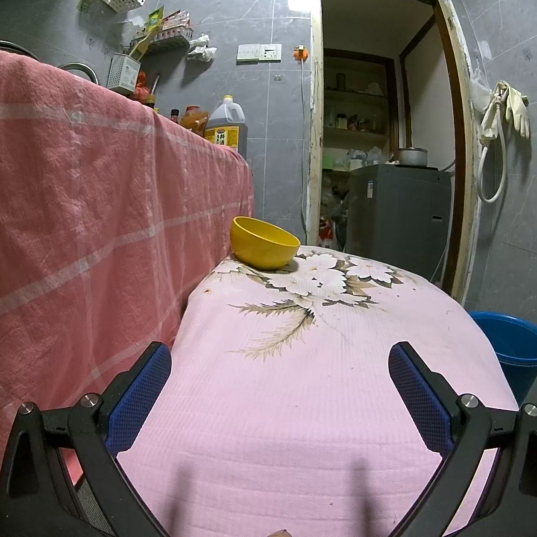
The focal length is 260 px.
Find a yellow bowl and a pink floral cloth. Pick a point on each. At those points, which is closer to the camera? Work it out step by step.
Yellow bowl: at (264, 243), depth ≈ 44.9 cm
Pink floral cloth: at (318, 366), depth ≈ 23.5 cm
Depths: 23.5 < 44.9
Answer: pink floral cloth
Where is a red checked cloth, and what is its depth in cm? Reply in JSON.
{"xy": [62, 221], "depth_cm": 12.8}
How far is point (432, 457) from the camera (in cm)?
12.6
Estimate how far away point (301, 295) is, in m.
0.391
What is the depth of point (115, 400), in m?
0.066
